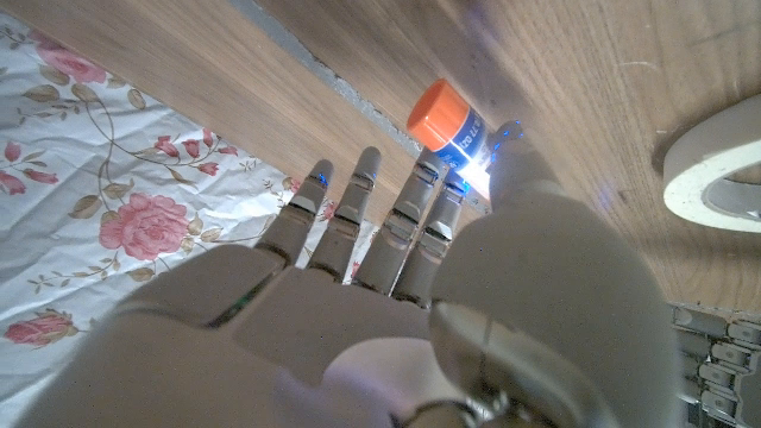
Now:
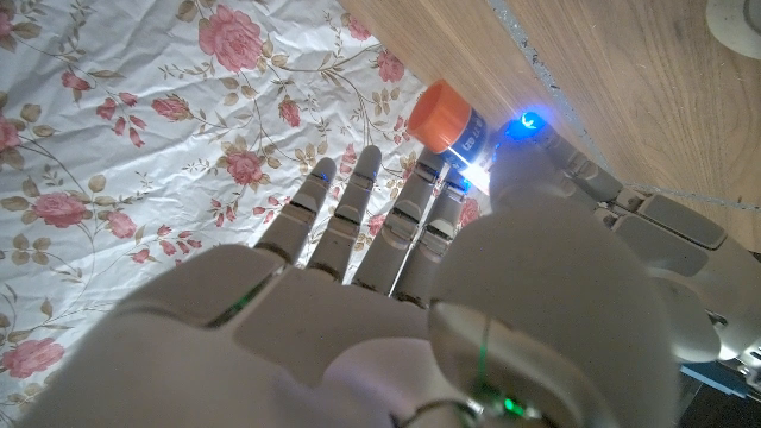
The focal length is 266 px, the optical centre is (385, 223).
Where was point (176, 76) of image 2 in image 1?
[56, 285]
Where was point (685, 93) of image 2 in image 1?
[638, 237]
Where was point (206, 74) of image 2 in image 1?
[106, 272]
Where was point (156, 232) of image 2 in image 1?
out of view
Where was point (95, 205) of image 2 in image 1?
out of view
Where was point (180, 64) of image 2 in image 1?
[65, 269]
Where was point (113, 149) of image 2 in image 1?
out of view
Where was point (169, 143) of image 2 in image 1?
[27, 381]
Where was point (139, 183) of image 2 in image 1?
out of view
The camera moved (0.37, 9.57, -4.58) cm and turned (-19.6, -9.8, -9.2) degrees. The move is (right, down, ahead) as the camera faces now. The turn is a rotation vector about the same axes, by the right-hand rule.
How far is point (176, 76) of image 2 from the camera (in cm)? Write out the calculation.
Match in image 1: (56, 285)
Lens distortion: small, but non-square pixels can throw off triangulation
Depth ≈ 38.3 cm
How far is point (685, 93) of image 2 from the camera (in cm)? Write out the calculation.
Match in image 1: (638, 237)
Lens distortion: small, but non-square pixels can throw off triangulation
Depth ≈ 27.4 cm
